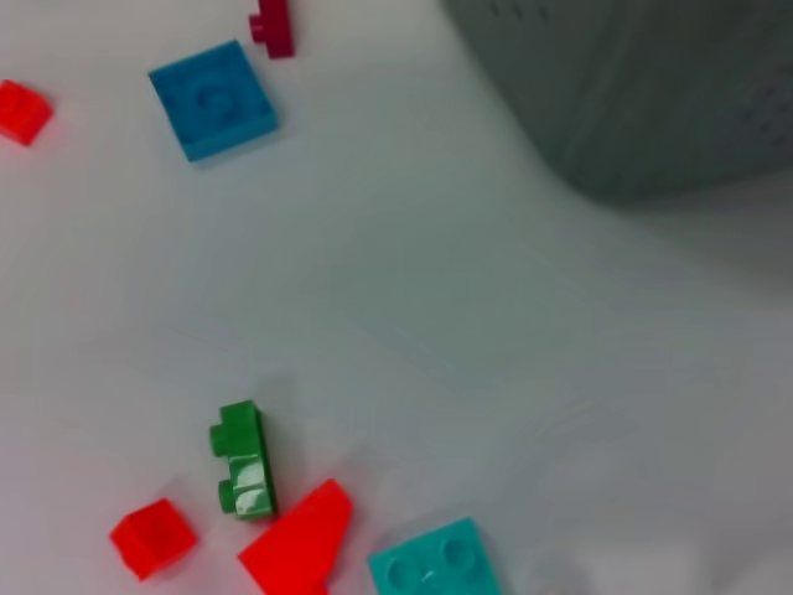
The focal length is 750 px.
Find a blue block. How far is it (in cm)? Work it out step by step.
Pixel: (213, 99)
Opposite edges: (169, 119), (259, 81)
Size in the image = √((259 - 169)² + (119 - 81)²) = 98 px
Physical size ≈ 3.2 cm
Distance = focal length · physical size / size in the image = 750 · 3.2 / 98 = 24.5 cm
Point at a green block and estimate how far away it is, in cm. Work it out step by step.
Pixel: (243, 460)
Opposite edges: (231, 404), (251, 520)
Size in the image = √((251 - 231)² + (520 - 404)²) = 118 px
Physical size ≈ 3.2 cm
Distance = focal length · physical size / size in the image = 750 · 3.2 / 118 = 20.3 cm
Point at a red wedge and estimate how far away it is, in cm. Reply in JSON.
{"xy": [297, 546], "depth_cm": 20.2}
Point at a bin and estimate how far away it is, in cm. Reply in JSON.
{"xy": [644, 87], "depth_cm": 18.7}
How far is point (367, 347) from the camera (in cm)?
23.2
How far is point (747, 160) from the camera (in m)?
0.229
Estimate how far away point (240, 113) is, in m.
0.248
